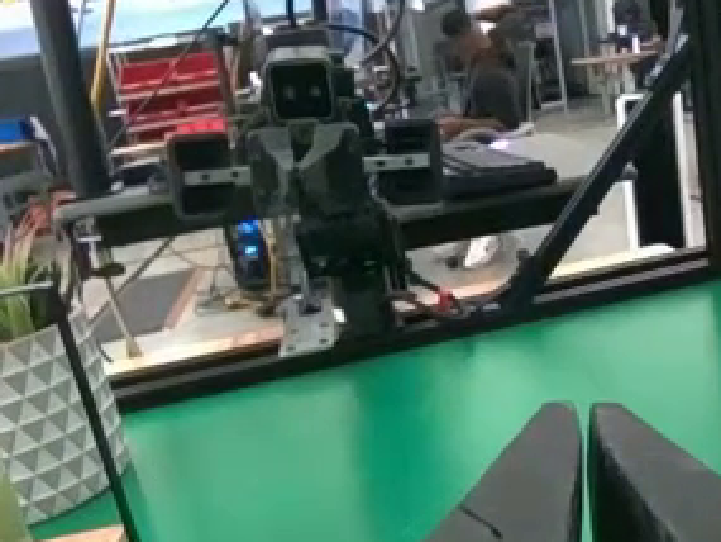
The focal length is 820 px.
sensor-to-surface at (395, 371) distance = 29.1 in.
sensor-to-surface at (363, 383) distance = 28.6 in.
sensor-to-surface at (446, 219) distance = 46.1 in.
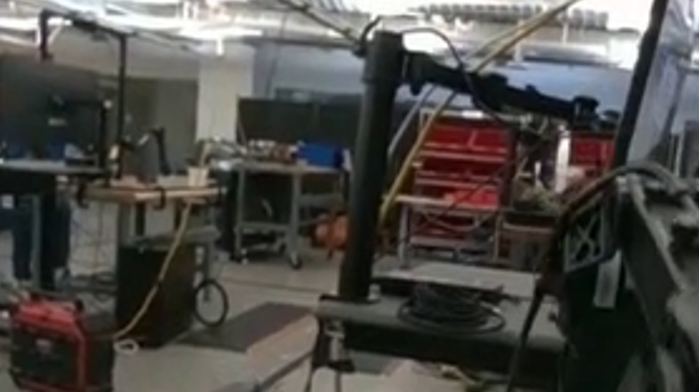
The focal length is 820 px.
sensor-to-surface at (597, 46) distance = 198.5 in.
sensor-to-surface at (61, 267) distance = 191.6 in.
sensor-to-surface at (622, 373) distance = 20.6 in.
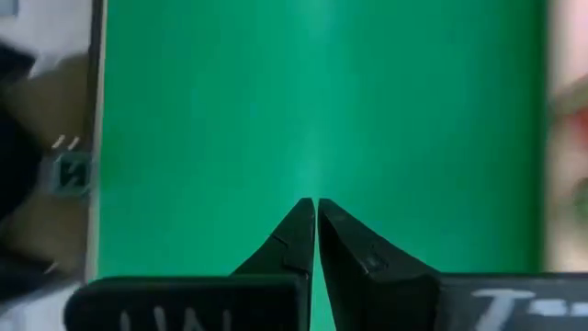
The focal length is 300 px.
sensor-to-surface at (451, 44) distance = 12.4 in.
sensor-to-surface at (456, 176) distance = 12.0 in.
sensor-to-surface at (172, 93) distance = 15.2 in.
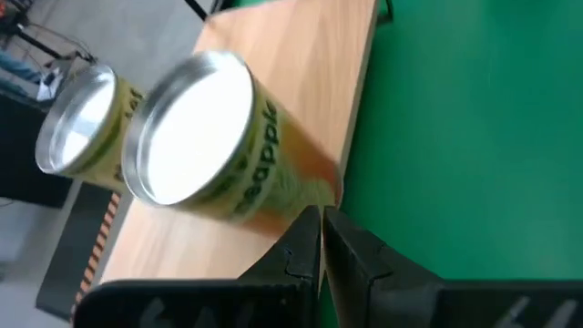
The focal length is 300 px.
sensor-to-surface at (271, 41) distance = 10.5 in.
sensor-to-surface at (168, 37) distance = 91.5 in.
sensor-to-surface at (381, 272) distance = 2.4 in.
